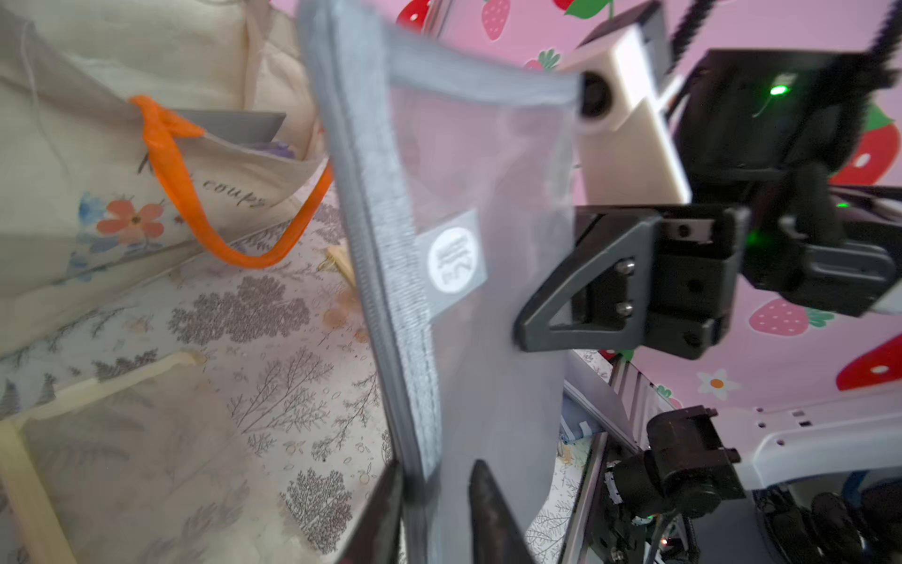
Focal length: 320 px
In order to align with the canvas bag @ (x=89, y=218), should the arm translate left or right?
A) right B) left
B

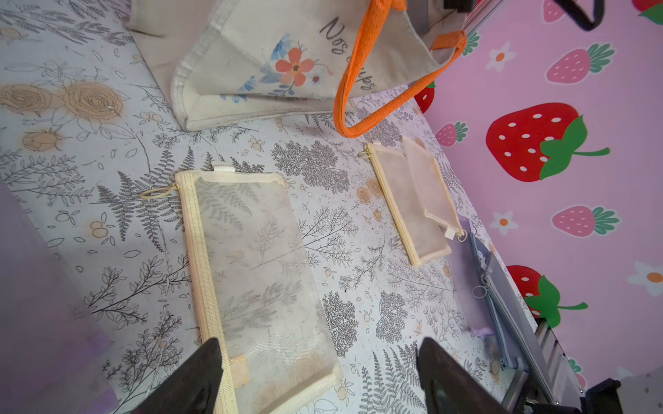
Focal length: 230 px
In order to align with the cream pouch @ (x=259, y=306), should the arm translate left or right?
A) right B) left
B

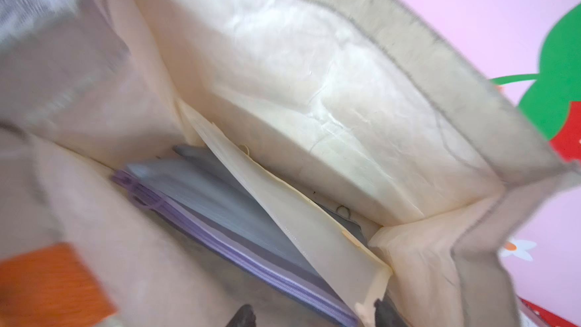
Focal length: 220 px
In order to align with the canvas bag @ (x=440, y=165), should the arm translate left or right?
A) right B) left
A

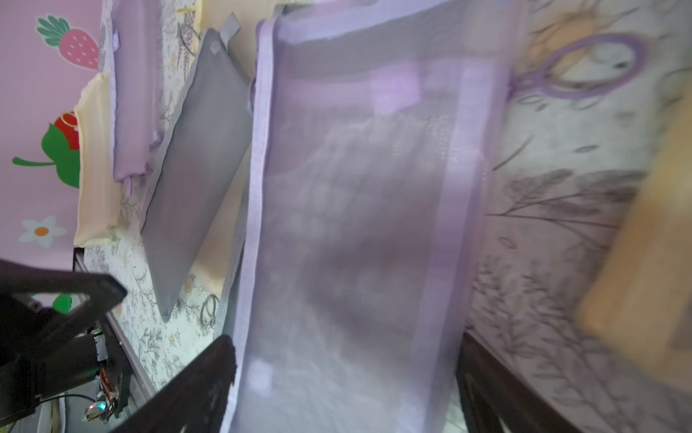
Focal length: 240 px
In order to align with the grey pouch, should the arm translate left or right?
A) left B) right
A

